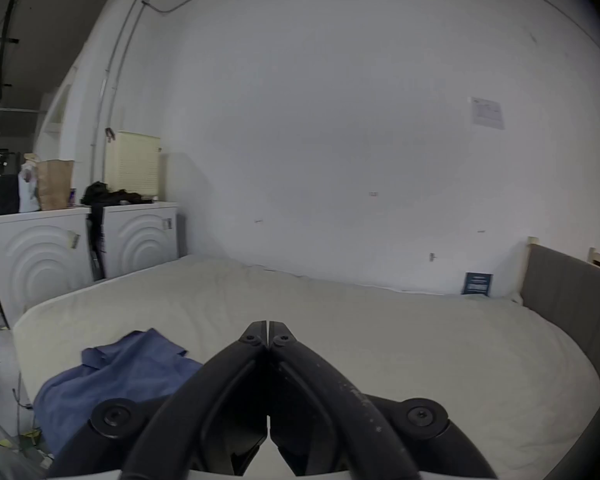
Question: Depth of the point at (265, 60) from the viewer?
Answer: 109.8 centimeters

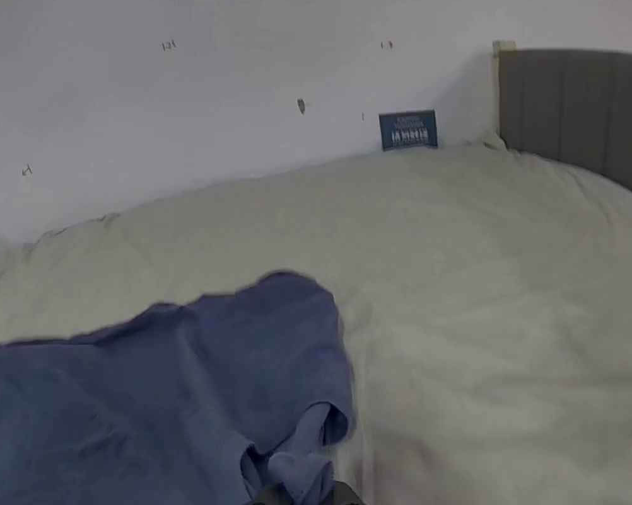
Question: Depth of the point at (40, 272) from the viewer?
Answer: 71.3 centimeters

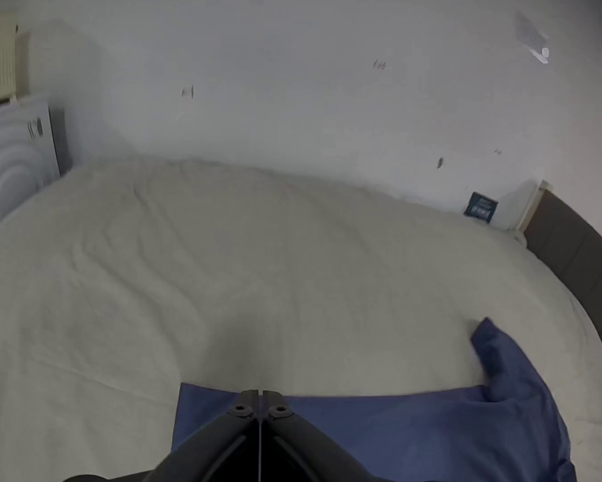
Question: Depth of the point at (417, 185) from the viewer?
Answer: 98.2 centimeters

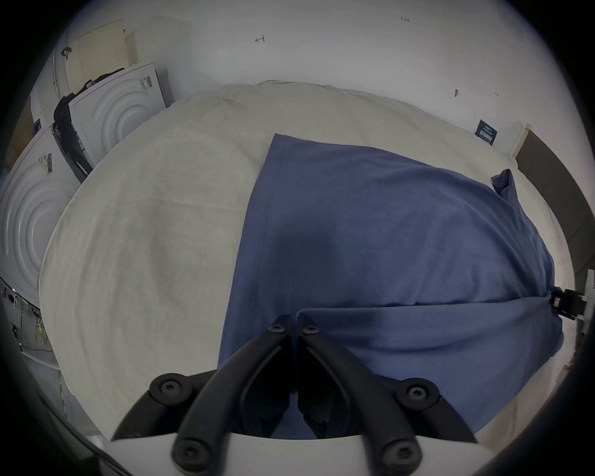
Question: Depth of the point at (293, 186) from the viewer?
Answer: 17.0 centimeters

